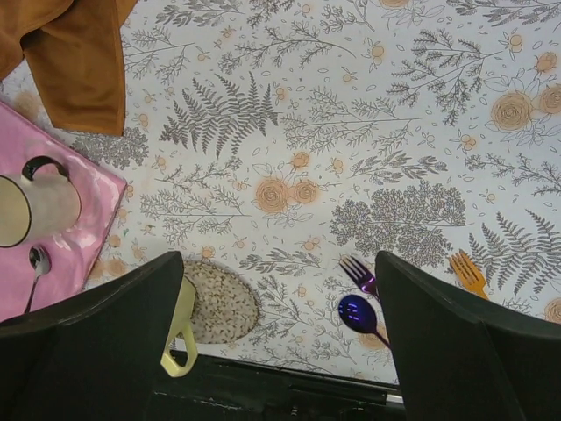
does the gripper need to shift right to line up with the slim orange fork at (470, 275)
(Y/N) Y
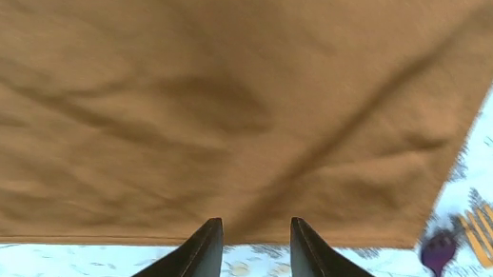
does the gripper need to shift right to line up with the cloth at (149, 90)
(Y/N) N
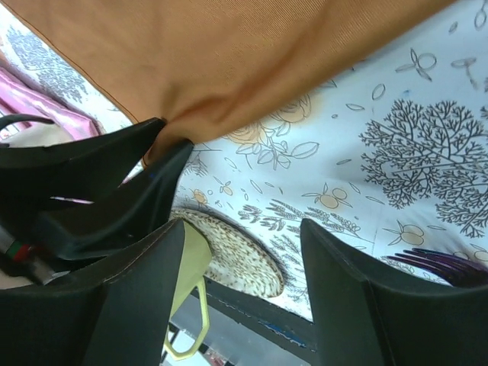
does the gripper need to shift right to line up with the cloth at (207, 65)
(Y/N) N
